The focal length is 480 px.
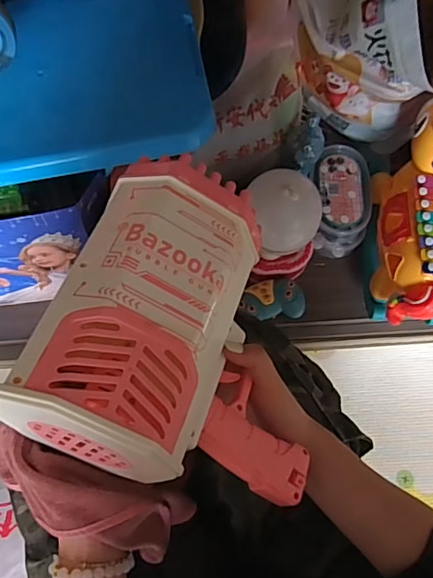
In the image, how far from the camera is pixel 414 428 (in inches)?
31.48

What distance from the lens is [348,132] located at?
2.639 feet

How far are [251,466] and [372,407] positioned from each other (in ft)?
1.734

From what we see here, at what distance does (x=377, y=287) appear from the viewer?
0.732 meters

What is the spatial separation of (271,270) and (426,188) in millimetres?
241

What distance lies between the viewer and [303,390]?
44.9cm

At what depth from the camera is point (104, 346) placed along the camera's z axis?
281mm

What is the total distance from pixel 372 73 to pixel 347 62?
0.123 ft

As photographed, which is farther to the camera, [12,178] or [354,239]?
[354,239]

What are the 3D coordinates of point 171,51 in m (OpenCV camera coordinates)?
(-0.054, -0.274, 0.584)

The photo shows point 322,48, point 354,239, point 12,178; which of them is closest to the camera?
point 12,178

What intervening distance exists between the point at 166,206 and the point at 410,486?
2.203ft

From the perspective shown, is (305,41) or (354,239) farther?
(354,239)

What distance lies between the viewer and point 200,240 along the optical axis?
0.337 metres

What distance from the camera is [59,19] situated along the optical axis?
585 mm

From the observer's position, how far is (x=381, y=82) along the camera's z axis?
2.153 ft

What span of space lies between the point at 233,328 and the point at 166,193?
111 millimetres

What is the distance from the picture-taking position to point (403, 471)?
0.780m

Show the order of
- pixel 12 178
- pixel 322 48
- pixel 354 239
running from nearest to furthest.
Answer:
1. pixel 12 178
2. pixel 322 48
3. pixel 354 239

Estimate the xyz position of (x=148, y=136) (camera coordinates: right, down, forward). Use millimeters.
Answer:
(-80, -174, 573)

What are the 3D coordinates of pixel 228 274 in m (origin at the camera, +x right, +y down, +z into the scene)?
(0.008, -0.009, 0.344)

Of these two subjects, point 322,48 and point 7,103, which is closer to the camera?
point 7,103

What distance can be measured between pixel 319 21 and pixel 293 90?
0.087 meters
